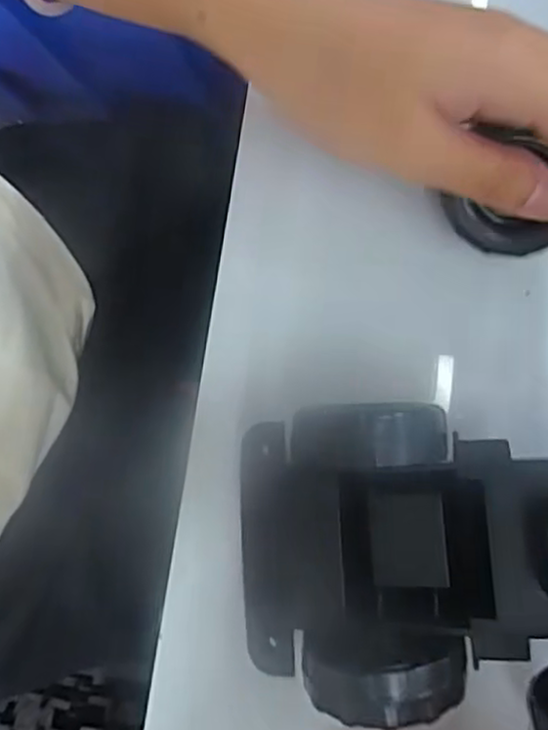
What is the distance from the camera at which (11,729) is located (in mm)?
809

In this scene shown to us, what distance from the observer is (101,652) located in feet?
2.76

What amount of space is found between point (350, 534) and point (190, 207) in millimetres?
312

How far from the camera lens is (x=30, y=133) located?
44.5cm

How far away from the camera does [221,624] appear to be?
0.25 metres

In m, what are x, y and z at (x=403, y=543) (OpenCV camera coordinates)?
(0.040, 0.051, 0.217)

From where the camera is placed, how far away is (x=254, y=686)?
0.813 feet

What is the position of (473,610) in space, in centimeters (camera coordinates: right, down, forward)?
(5.7, 6.7, 20.6)

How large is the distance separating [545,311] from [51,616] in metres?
0.76

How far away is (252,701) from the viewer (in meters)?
0.25

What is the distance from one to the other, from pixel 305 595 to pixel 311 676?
0.02m

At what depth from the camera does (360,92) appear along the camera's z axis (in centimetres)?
18.2

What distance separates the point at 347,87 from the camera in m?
0.18

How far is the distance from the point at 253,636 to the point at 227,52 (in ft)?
0.59

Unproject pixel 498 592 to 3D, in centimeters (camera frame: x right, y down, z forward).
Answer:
(6.4, 6.1, 20.2)

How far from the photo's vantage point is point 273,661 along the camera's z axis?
223mm

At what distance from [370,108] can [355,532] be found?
127 mm
